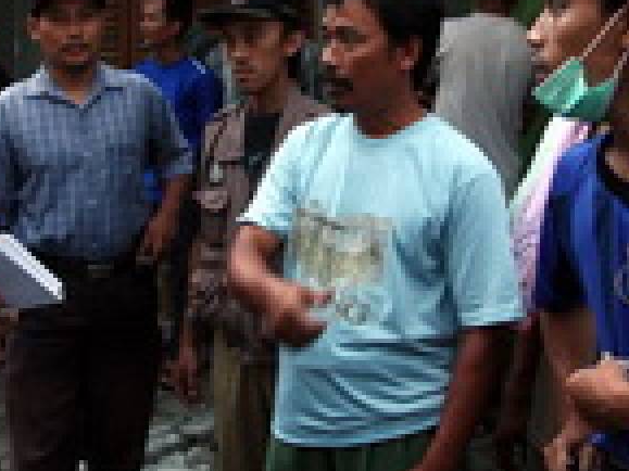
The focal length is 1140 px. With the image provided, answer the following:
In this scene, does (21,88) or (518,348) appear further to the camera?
(21,88)

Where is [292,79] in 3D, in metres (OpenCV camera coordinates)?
(-0.08, -0.55, 3.96)

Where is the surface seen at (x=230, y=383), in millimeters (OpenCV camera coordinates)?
(-234, 410, 3186)

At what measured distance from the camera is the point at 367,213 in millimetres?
2429

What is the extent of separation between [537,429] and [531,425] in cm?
4

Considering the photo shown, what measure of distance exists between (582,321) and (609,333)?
0.91 feet

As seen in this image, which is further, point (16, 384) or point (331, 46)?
point (16, 384)

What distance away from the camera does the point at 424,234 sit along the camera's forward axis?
7.82 feet

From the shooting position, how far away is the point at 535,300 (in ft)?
7.16

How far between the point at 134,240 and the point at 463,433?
1.77 metres

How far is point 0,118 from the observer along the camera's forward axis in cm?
370

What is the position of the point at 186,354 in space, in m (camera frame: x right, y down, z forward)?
(-0.41, 0.37, 3.61)

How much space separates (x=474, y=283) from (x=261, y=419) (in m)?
0.98

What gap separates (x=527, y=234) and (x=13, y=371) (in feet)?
6.33

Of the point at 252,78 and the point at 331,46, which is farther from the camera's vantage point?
the point at 252,78

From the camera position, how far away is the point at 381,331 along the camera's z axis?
240cm

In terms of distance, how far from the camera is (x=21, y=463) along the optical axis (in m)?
3.76

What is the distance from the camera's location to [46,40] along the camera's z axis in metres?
3.75

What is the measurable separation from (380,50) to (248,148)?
3.09 ft

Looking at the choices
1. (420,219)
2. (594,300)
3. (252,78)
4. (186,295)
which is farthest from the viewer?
(186,295)

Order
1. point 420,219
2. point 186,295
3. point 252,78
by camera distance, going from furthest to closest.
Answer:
1. point 186,295
2. point 252,78
3. point 420,219

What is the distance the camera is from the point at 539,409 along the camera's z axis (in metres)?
2.80

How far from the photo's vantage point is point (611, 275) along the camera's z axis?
6.01ft
